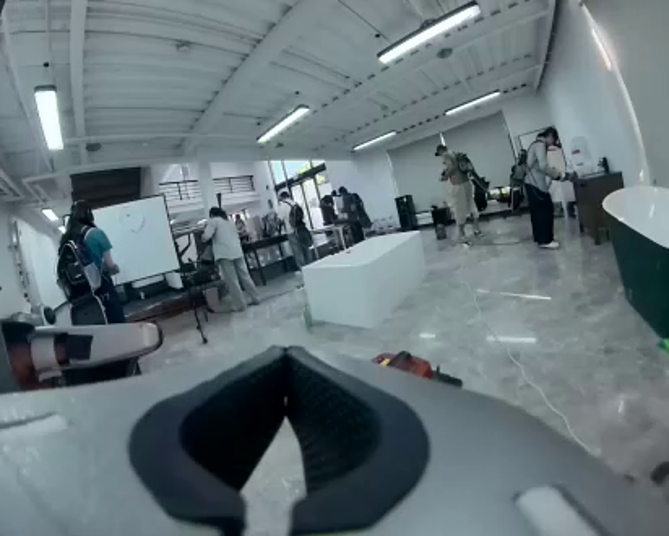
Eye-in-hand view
### How far away does the vacuum cleaner located at 414,366 sit from the point where this was shot? Answer in a sentence.
Measured from the camera, the vacuum cleaner located at 414,366 is 0.88 m away.

### Which lies at a shorter distance from the camera: the spot at pixel 190,116 or the spot at pixel 484,70? Answer in a sentence.
The nearer to the camera, of the spot at pixel 190,116 and the spot at pixel 484,70, is the spot at pixel 190,116.

### Please compute the straight-line distance between the vacuum cleaner located at 414,366 and the spot at pixel 484,70. Answer in a sentence.
The actual distance between the vacuum cleaner located at 414,366 and the spot at pixel 484,70 is close to 5.20 m.

### In this picture, how far from the camera is the spot at pixel 414,28? Answer in a sentence.
The spot at pixel 414,28 is at a depth of 2.03 m.

